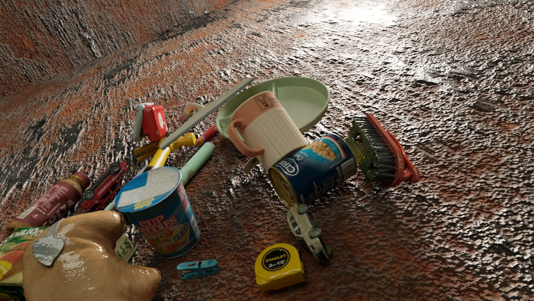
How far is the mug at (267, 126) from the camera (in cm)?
59.5
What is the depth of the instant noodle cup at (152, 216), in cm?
55.9
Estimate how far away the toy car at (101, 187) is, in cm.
74.9
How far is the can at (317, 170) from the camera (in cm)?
56.3
